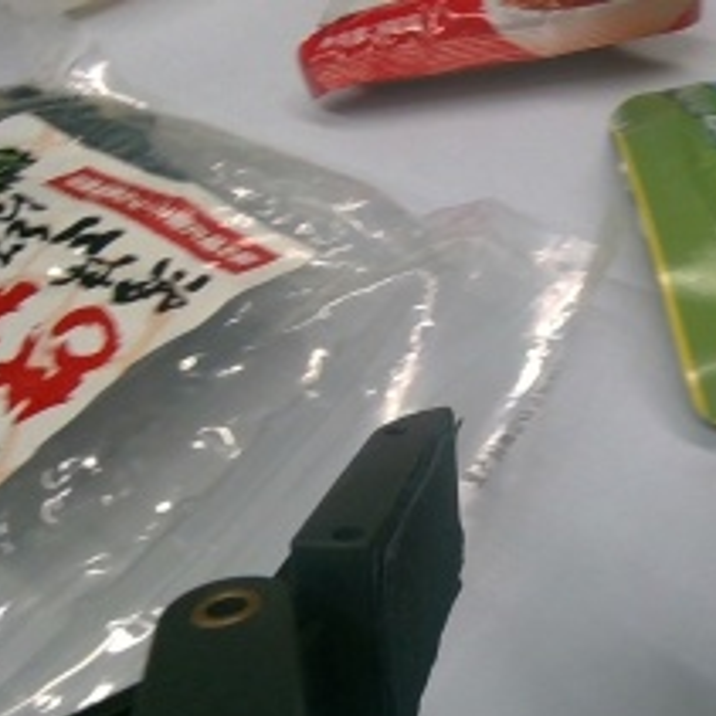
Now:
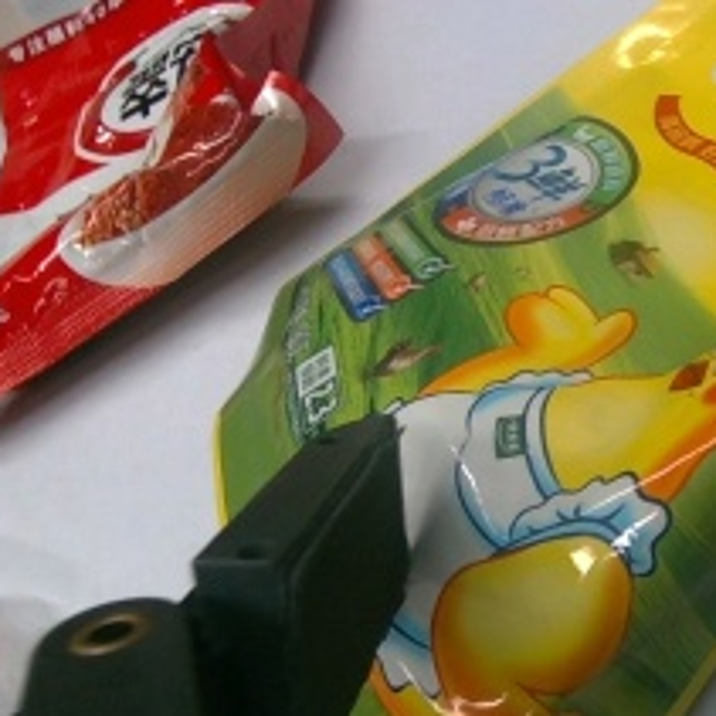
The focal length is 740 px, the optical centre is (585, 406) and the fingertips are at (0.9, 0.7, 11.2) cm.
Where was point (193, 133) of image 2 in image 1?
out of view
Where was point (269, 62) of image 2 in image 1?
out of view
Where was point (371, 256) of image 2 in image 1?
out of view
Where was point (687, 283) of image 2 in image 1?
out of view
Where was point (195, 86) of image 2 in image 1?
out of view
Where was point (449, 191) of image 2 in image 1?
out of view
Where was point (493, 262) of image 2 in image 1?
out of view
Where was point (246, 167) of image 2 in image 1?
[642, 4]
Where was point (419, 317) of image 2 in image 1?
out of view
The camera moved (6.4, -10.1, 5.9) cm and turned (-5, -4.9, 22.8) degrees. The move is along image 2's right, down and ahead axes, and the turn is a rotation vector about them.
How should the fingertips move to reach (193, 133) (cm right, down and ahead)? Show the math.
In image 1: out of view, so can't triangulate
Depth by eye ≈ 18.2 cm
Right of the camera ≈ -9.8 cm
Down from the camera ≈ -6.8 cm
From the fingertips = (right, down, depth) − fingertips = (-9.8, -6.8, 18.2) − (0.9, 0.7, 11.2) = (-10.7, -7.5, 7.0) cm
Between the fingers? no
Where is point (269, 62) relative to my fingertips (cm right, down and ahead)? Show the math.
In image 1: out of view, so can't triangulate
Depth by eye ≈ 22.8 cm
Right of the camera = (x − centre x) × depth ÷ focal length = (269 − 585) × 22.8 ÷ 740 = -9.7 cm
Down from the camera = (y − centre y) × depth ÷ focal length = (62 − 406) × 22.8 ÷ 740 = -10.6 cm
From the fingertips = (right, down, depth) − fingertips = (-9.7, -10.6, 22.8) − (0.9, 0.7, 11.2) = (-10.6, -11.3, 11.6) cm
Between the fingers? no
